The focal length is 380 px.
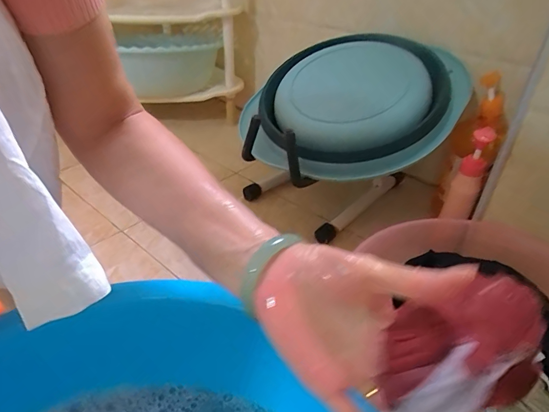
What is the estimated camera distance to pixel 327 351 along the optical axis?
24.6 cm

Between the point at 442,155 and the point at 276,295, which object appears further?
the point at 442,155

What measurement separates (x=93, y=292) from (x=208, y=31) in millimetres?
1168

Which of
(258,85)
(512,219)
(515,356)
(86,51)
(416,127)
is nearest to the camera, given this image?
(515,356)

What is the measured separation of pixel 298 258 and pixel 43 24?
214 millimetres

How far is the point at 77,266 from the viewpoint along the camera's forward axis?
0.849 feet

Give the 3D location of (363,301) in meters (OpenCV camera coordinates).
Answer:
(0.056, 0.061, 0.242)

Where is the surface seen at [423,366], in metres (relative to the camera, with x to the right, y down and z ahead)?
(0.081, 0.088, 0.209)

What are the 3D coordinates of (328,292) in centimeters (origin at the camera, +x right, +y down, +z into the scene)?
(3.5, 5.6, 24.7)

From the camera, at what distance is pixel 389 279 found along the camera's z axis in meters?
0.23

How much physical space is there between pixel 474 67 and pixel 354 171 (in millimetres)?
398

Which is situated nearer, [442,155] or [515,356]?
[515,356]

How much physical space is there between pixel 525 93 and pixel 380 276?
2.124ft

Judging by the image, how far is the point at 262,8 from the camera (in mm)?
968

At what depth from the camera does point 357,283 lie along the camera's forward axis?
0.24 meters

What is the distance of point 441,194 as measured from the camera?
761 millimetres

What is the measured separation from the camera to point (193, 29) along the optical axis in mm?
1206

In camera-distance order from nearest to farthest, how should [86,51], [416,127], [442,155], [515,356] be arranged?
[515,356], [86,51], [416,127], [442,155]

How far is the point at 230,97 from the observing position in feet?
3.51

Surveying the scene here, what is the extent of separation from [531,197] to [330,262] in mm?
451

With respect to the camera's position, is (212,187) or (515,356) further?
(212,187)

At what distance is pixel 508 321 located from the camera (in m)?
0.23

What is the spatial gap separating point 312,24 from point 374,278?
2.649ft
